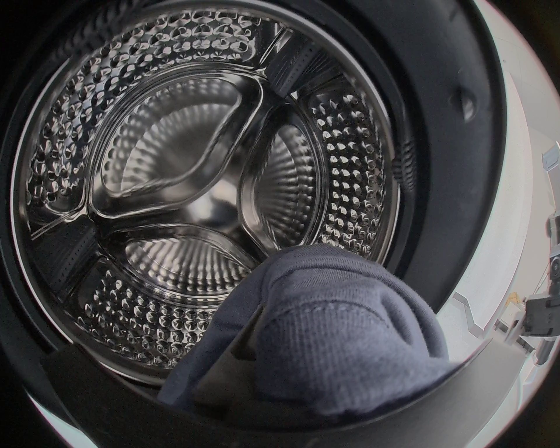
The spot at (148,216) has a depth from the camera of 20.8cm.
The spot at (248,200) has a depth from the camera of 26.9cm.
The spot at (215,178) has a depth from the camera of 22.9cm.
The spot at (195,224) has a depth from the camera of 24.6cm.
